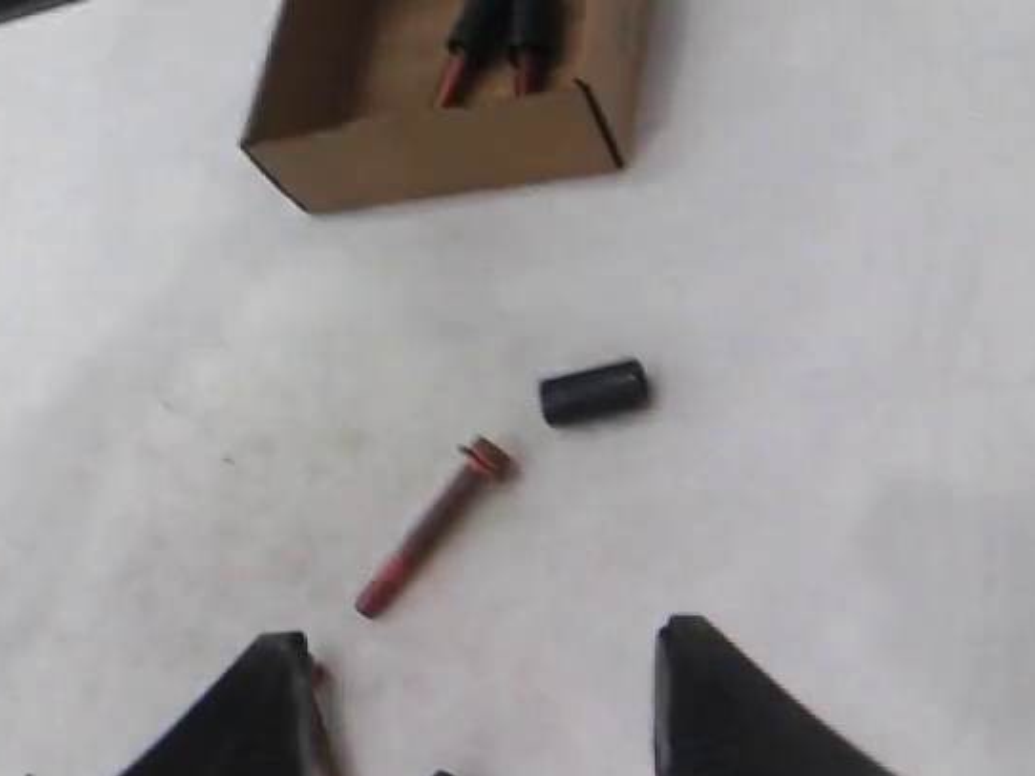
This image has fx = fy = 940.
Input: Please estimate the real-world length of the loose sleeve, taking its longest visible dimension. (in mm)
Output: 39
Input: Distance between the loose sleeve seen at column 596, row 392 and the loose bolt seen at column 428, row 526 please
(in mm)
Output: 78
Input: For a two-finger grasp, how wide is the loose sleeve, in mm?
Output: 19
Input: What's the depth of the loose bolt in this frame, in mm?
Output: 344
